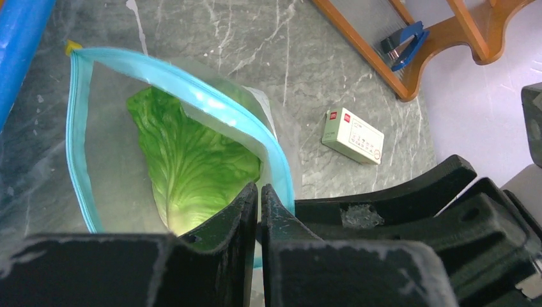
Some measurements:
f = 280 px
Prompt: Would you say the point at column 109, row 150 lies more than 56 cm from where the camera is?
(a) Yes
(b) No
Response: (b) No

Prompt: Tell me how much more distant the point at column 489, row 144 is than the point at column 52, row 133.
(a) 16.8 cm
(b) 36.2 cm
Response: (b) 36.2 cm

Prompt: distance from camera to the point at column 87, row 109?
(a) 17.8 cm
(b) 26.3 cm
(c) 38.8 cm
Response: (b) 26.3 cm

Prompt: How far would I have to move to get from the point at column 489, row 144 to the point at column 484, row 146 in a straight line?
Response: 1.1 cm

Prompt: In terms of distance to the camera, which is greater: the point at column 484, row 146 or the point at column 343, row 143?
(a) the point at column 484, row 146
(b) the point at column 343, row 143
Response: (a) the point at column 484, row 146

